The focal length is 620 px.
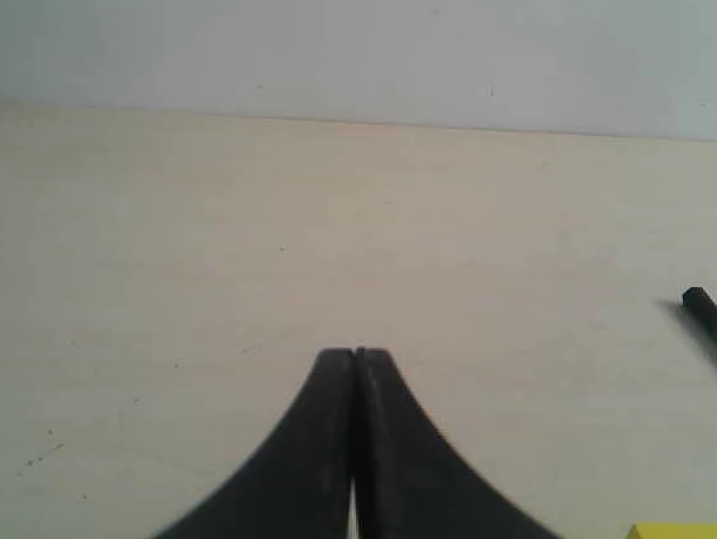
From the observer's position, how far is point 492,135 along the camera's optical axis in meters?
0.656

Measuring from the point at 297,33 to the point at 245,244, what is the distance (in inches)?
9.47

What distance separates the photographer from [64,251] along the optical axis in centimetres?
44.5

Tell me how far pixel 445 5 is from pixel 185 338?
0.394 m

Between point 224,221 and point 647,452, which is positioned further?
point 224,221

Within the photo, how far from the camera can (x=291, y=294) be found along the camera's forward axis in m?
0.424

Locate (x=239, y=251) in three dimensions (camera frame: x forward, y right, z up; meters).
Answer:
(0.459, -0.088, 0.014)

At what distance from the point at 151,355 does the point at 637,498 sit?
27.1 cm

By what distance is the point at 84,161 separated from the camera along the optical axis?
0.551 m

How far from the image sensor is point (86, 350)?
370 mm

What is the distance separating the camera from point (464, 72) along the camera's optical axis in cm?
61.6

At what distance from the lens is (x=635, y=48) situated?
607 millimetres

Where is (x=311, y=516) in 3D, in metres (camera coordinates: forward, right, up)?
(0.067, -0.005, -0.026)

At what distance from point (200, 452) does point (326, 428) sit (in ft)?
0.833

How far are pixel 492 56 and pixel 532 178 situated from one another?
0.432 feet

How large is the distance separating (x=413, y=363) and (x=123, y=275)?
0.207 metres

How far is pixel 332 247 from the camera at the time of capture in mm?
471

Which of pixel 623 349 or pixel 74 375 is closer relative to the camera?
pixel 74 375

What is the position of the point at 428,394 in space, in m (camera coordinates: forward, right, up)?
(0.360, 0.040, -0.071)

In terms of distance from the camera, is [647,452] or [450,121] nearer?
[647,452]

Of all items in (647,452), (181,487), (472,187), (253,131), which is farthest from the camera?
(253,131)

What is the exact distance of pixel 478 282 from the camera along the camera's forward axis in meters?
0.447

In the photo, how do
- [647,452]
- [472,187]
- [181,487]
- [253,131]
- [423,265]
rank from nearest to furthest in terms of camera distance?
1. [181,487]
2. [647,452]
3. [423,265]
4. [472,187]
5. [253,131]
